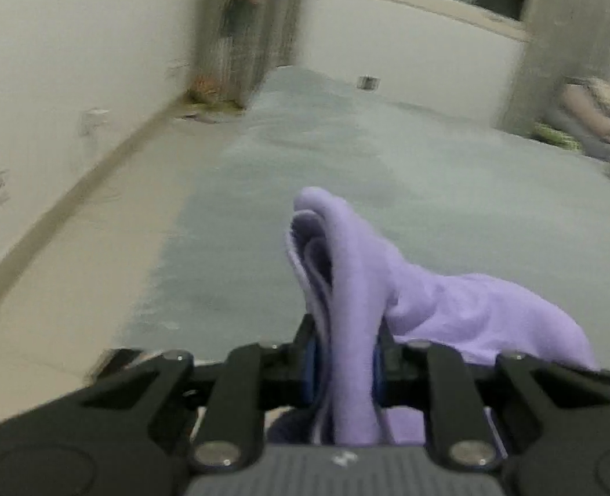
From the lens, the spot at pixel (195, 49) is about 7.7 ft away.
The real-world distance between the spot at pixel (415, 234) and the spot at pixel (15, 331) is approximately 3.3 ft.
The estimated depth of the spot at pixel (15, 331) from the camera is 3.0 ft.
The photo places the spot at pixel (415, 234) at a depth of 2.4 ft.
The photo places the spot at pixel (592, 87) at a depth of 6.7 ft.
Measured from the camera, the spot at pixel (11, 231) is 3.3 ft away.
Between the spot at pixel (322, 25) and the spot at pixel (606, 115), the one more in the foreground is the spot at pixel (606, 115).
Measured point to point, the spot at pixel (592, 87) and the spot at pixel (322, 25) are 5.7 ft apart.
